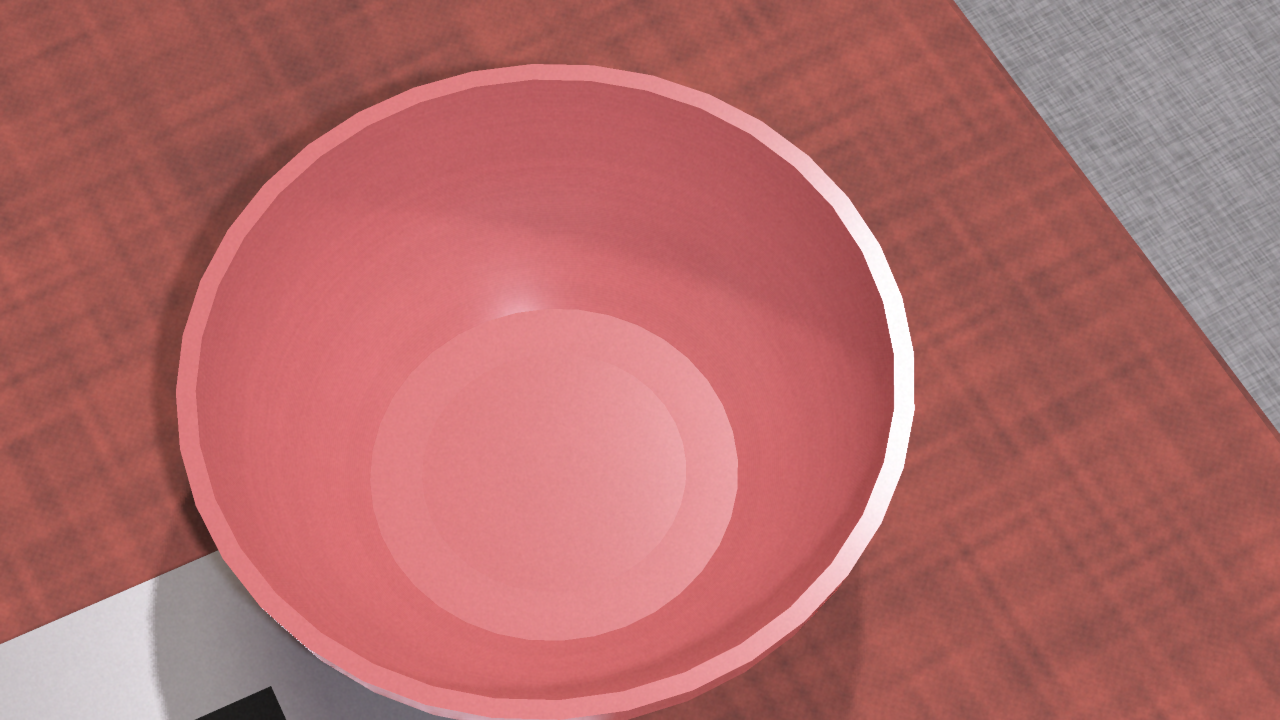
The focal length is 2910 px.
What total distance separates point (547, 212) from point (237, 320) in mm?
57

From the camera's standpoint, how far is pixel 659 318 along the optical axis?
0.483 meters

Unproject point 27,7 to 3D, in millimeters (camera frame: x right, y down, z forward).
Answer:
(-110, -64, 524)

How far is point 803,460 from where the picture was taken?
46.3cm

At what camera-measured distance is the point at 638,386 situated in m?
0.479

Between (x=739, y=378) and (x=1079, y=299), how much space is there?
6.2 cm

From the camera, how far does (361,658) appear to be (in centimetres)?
42.0

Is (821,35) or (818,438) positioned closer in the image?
(818,438)

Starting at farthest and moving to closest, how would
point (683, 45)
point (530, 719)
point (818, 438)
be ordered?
point (683, 45) → point (818, 438) → point (530, 719)

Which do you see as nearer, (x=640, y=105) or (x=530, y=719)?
(x=530, y=719)

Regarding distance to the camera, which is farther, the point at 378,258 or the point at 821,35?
the point at 821,35

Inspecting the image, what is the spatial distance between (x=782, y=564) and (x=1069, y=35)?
2.898ft

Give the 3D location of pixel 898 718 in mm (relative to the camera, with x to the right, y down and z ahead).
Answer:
(41, 56, 458)

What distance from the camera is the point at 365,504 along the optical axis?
1.537 feet

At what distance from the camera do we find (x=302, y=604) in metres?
0.440

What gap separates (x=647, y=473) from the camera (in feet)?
1.547

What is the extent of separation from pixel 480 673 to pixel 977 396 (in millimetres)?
99

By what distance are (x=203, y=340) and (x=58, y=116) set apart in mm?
86

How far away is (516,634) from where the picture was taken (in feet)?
1.505

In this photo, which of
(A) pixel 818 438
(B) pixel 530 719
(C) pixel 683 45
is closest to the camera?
(B) pixel 530 719

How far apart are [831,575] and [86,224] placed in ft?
0.511

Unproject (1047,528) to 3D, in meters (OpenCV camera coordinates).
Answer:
(0.066, 0.027, 0.473)

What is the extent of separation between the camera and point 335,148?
461 millimetres
